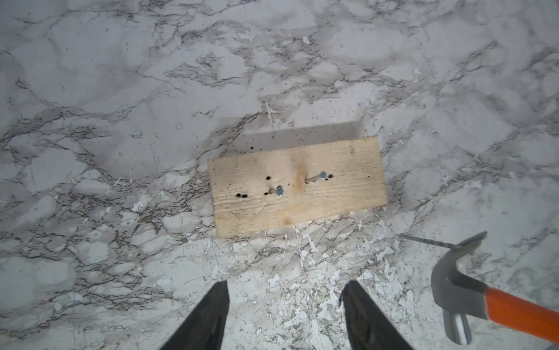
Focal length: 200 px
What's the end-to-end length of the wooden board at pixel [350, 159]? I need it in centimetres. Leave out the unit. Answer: 19.7
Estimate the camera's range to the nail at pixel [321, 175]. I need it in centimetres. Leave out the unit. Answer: 22.2
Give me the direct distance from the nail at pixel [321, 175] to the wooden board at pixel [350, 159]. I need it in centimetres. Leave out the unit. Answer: 4.1
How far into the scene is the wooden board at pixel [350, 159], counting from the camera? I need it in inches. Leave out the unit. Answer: 9.1
